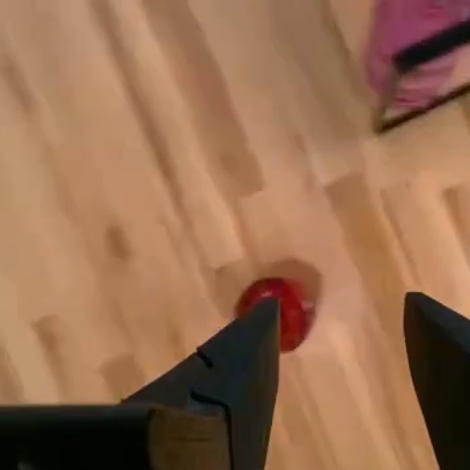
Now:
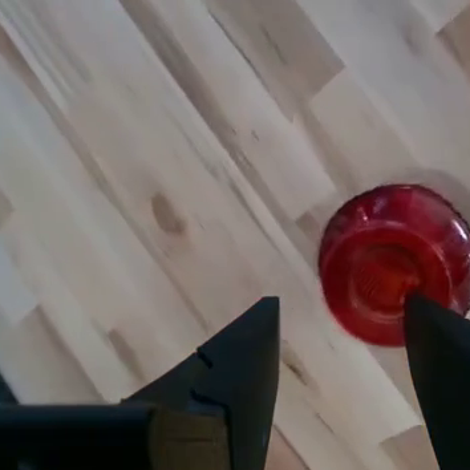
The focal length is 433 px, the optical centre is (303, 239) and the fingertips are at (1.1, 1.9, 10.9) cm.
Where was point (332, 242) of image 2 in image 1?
[249, 296]
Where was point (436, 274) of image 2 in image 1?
[293, 323]
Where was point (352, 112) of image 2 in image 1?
[265, 214]
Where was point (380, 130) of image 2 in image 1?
[279, 230]
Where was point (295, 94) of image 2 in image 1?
[233, 193]
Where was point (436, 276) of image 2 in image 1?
[293, 324]
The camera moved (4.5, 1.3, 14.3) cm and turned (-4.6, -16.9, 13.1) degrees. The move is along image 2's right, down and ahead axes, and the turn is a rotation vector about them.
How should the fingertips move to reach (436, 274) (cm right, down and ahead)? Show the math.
In image 1: (293, 323)
Lens distortion: small
With the camera's turn undone = (293, 323) rotated by (4.6, 16.9, -13.1) degrees = (438, 275)
Parallax in x = 438 - 436 = 2 px, too small to triangulate
Depth ≈ 11.6 cm
Right of the camera = (x - centre x) · depth / focal length = (436 - 303) · 11.6 / 433 = 3.6 cm
Down from the camera = (y - centre y) · depth / focal length = (274 - 239) · 11.6 / 433 = 0.9 cm
Offset = (right, down, depth) - fingertips = (3.6, 0.9, 11.6) - (1.1, 1.9, 10.9) = (2.5, -1.0, 0.7) cm
Between the fingers? maybe
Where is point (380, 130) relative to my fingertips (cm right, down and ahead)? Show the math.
In image 1: (279, 230)
Lens distortion: small
With the camera's turn undone = (279, 230) rotated by (4.6, 16.9, -13.1) degrees = (402, 185)
Parallax in y = 185 - 130 = 55 px
Pixels from centre = 185 - 239 = -54 px
Depth = (focal length · move down - pixels from centre · move ahead) / parallax = (433 · 1.3 - (-54) · 14.3) / 55 = (562.9 - (-772.2)) / 55 = 1335.1 / 55 = 24.3 cm
Right of the camera = (x - centre x) · depth / focal length = (380 - 303) · 24.3 / 433 = 4.3 cm
Down from the camera = (y - centre y) · depth / focal length = (130 - 239) · 24.3 / 433 = -6.1 cm
Offset = (right, down, depth) - fingertips = (4.3, -6.1, 24.3) - (1.1, 1.9, 10.9) = (3.2, -8.0, 13.4) cm
Between the fingers? no
